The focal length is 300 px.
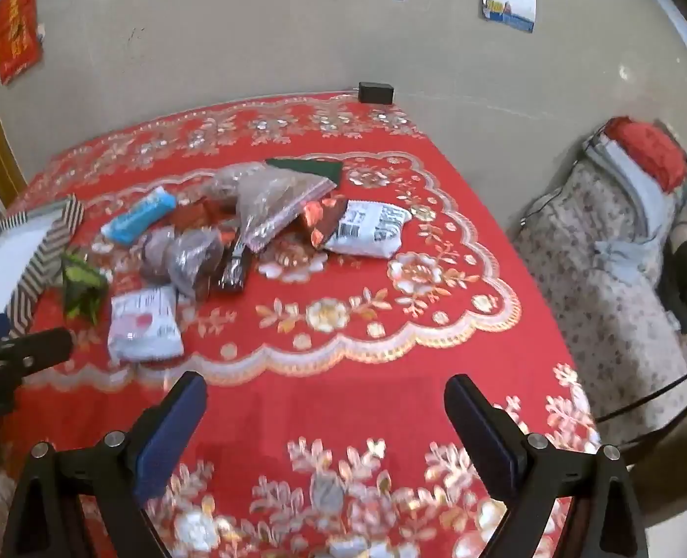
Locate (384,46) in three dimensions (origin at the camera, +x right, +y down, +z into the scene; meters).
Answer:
(0.096, -0.499, 0.504)

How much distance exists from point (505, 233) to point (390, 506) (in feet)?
3.626

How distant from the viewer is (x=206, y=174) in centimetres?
30.4

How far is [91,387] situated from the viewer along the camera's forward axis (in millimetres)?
138

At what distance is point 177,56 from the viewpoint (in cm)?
42.2

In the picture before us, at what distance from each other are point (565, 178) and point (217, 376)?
120.6cm

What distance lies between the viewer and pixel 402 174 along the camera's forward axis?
1.149 ft

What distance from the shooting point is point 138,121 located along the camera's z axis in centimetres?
49.4

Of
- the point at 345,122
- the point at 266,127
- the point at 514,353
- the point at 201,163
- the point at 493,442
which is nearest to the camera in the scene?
the point at 493,442

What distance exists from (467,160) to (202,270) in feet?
2.613

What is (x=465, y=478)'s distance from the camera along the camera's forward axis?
0.467 feet

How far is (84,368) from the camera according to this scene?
14.5cm

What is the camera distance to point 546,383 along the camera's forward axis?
18.6 centimetres

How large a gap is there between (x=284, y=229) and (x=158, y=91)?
53.5 cm

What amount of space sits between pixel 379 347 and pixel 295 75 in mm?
592

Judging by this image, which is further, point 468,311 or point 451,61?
point 451,61

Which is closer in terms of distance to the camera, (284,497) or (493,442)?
(493,442)

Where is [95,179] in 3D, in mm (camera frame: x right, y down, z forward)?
(-326, -141, 288)

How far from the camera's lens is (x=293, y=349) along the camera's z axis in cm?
18.5

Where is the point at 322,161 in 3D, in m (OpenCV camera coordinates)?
(-0.024, -0.140, 0.341)

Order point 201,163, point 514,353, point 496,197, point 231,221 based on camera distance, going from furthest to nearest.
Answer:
1. point 496,197
2. point 201,163
3. point 231,221
4. point 514,353

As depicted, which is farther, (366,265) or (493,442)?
(366,265)

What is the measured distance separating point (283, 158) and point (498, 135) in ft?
2.248
